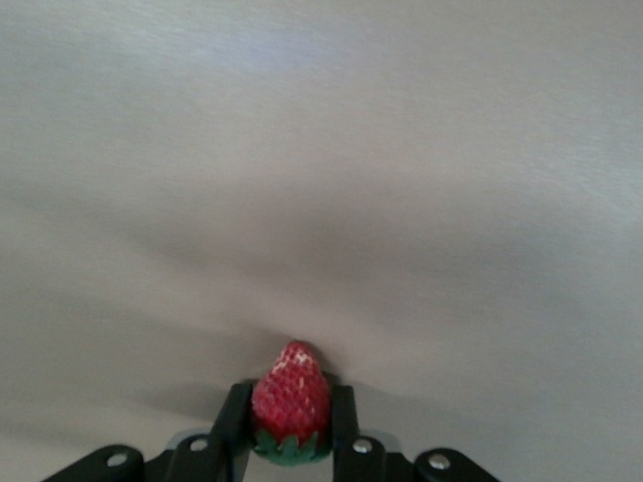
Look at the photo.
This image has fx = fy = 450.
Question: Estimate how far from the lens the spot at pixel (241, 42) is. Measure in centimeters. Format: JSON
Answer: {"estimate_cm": 13.3}

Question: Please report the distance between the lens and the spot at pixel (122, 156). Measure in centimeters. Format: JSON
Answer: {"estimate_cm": 14.1}

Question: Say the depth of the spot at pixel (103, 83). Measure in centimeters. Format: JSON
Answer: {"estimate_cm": 13.6}

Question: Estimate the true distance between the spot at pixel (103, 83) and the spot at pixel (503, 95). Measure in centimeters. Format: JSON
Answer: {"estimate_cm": 12.2}

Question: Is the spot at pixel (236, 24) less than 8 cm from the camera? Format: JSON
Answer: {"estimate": false}

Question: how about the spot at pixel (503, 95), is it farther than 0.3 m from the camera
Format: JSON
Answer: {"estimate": false}

